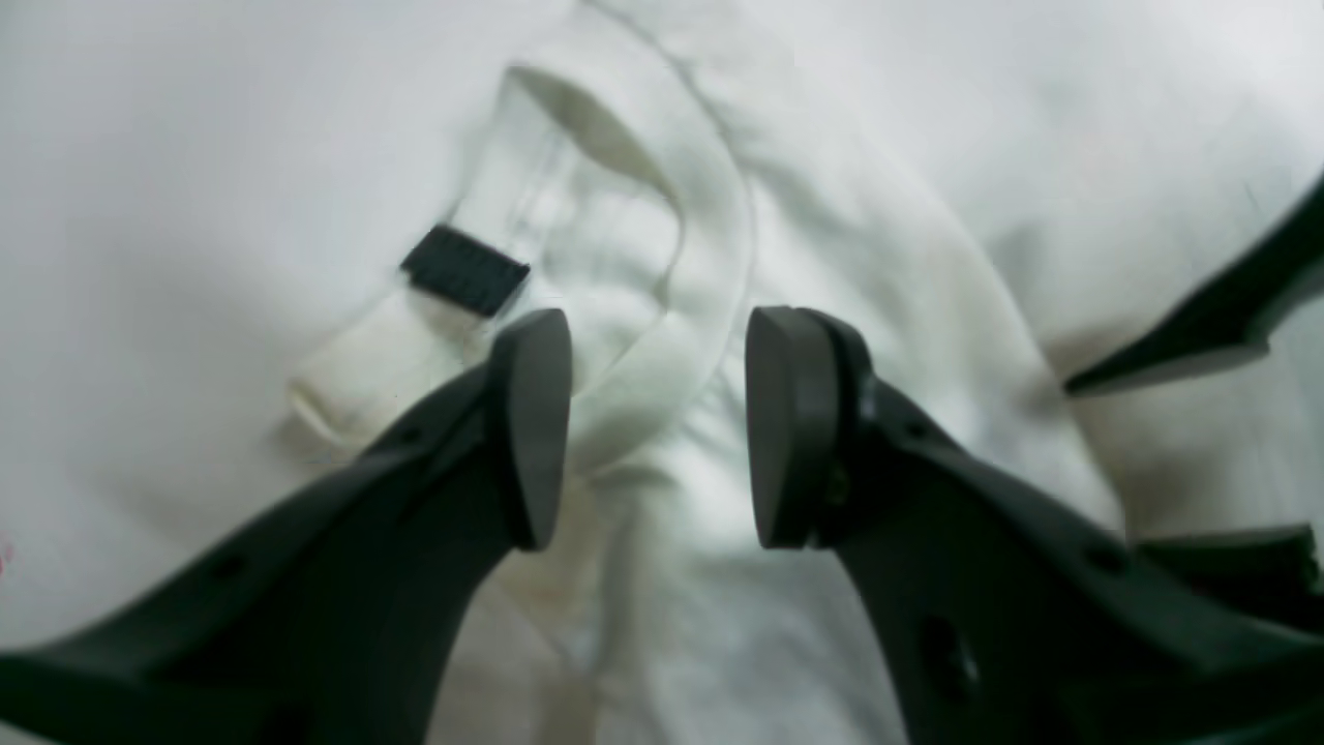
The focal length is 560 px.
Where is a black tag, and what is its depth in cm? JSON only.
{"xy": [467, 270], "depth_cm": 21.4}
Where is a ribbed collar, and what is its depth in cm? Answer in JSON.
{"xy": [715, 238], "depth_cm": 19.8}
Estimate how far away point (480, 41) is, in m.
0.217
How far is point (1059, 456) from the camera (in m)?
0.188
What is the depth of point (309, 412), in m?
0.229
